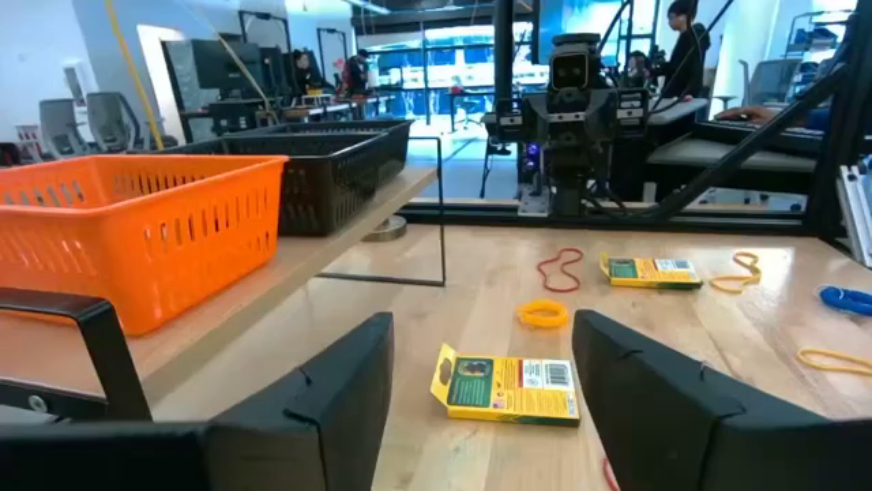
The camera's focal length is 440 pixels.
Relative to the orange bin located at (138, 231), the gripper is on the right.
Sliding the orange bin located at (138, 231) over to the box located at (488, 388) would move it in the image in this vertical direction: down.
the box located at (488, 388) is the destination; in depth from the camera, the orange bin located at (138, 231) goes farther
On the horizontal axis of the image, the gripper is positioned relative to the box located at (488, 388) on the left.
